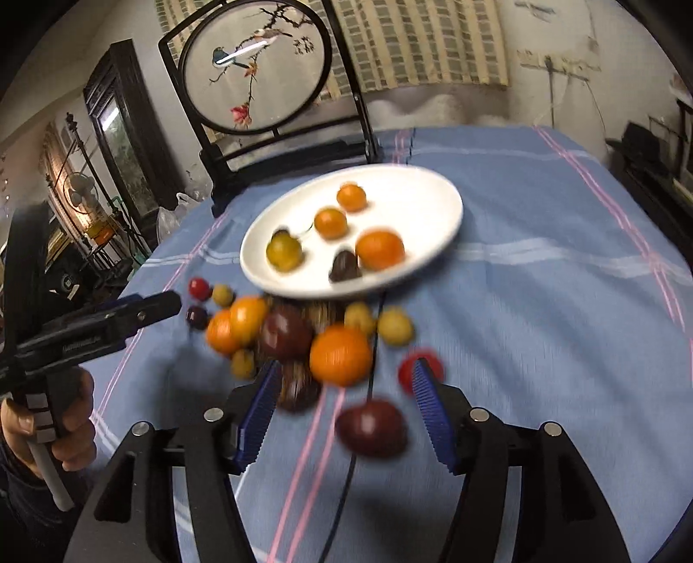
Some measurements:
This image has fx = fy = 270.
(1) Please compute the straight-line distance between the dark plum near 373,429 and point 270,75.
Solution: ~52.5 cm.
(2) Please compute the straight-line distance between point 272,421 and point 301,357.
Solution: ~5.6 cm.
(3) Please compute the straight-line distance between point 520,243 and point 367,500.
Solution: ~25.5 cm.
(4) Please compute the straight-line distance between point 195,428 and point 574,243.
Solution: ~33.4 cm.
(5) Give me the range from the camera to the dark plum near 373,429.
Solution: ~12.8 cm.
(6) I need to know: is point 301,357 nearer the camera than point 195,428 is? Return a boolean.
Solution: False
